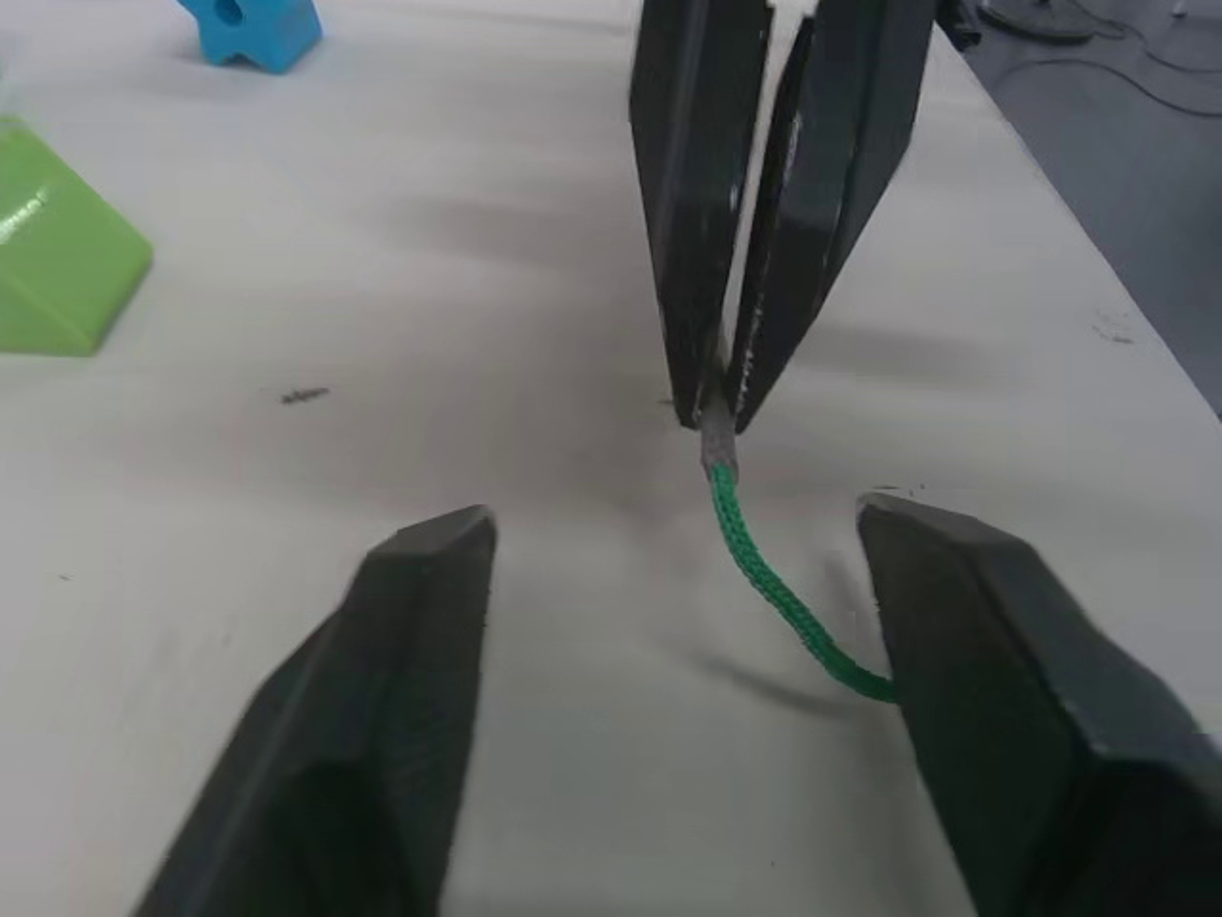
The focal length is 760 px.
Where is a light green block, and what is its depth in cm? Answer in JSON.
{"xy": [73, 258], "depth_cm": 12.8}
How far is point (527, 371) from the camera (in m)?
0.132
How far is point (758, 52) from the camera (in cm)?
8.5
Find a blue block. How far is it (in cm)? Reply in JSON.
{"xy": [270, 33], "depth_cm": 19.5}
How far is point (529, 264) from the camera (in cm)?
15.3
